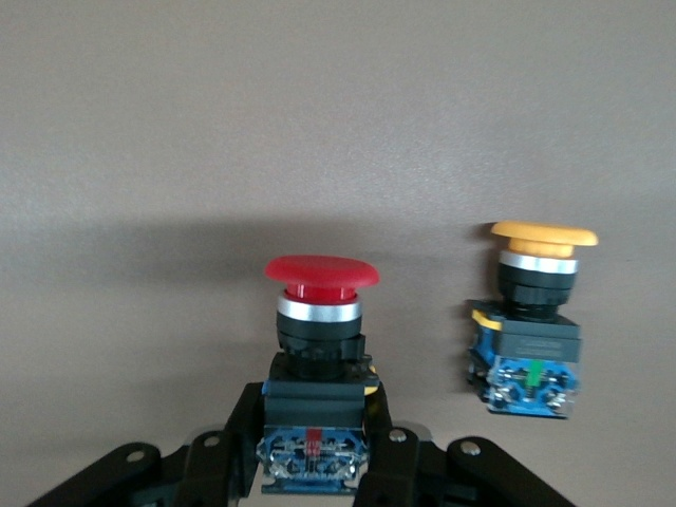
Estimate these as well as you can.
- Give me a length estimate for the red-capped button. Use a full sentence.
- Measured end to end, the red-capped button is approximately 3.5cm.
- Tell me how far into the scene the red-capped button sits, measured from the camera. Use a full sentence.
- The distance between the lens and the red-capped button is 13.0cm.
